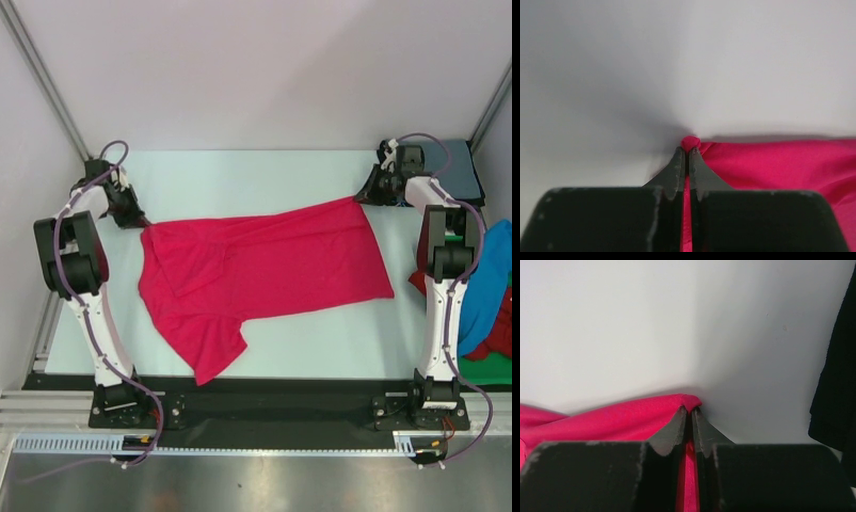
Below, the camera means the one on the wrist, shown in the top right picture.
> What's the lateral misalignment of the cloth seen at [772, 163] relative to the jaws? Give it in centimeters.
7.5 right
